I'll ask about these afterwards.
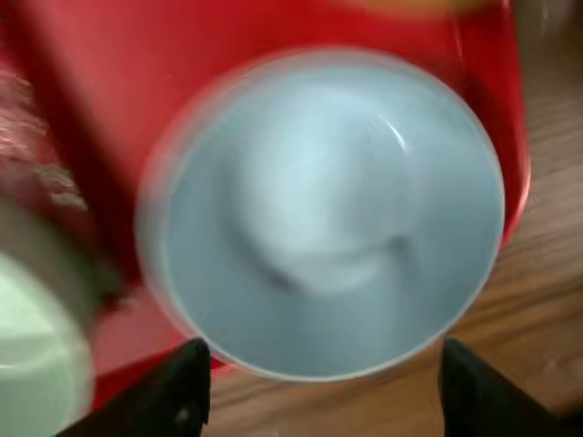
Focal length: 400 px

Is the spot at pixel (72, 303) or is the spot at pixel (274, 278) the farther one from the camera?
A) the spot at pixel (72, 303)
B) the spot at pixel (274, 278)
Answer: B
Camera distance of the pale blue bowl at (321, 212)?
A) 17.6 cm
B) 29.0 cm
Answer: A
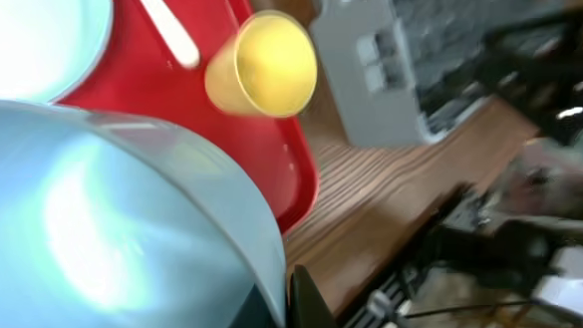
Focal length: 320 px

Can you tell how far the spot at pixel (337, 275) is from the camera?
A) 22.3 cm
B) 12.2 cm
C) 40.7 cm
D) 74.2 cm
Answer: C
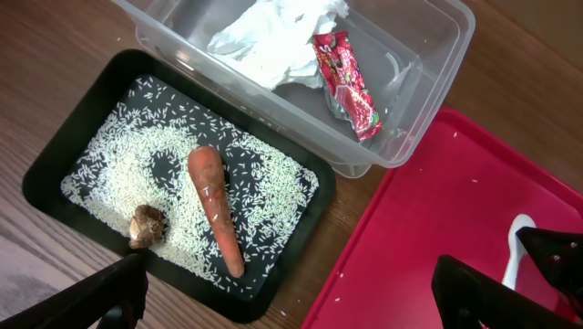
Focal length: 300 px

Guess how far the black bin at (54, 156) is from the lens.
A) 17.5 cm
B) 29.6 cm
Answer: B
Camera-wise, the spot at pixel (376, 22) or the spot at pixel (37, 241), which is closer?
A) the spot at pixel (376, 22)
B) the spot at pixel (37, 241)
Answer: B
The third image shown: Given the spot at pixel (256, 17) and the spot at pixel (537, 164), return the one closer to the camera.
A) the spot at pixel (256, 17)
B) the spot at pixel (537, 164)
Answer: A
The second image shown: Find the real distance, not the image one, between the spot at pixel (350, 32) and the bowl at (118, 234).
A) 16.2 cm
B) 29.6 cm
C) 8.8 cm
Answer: B
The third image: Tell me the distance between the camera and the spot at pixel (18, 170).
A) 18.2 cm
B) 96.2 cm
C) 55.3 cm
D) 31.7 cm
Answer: D
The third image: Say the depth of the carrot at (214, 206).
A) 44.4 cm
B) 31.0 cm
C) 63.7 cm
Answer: B
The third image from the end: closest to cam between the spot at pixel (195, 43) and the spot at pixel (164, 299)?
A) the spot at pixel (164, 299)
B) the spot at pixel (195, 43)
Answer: B
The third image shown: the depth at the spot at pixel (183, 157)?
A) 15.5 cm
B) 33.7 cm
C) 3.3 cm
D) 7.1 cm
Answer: B
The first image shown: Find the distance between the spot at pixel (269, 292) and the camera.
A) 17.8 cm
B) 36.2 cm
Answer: A
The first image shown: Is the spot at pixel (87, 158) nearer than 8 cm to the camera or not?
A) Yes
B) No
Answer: B
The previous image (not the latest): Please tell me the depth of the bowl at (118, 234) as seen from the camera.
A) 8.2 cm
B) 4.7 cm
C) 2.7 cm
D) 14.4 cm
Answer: D
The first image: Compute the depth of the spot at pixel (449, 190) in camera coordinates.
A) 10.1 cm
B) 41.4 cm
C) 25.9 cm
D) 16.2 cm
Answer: D
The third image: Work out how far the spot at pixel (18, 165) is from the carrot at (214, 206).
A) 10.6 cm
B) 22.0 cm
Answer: B
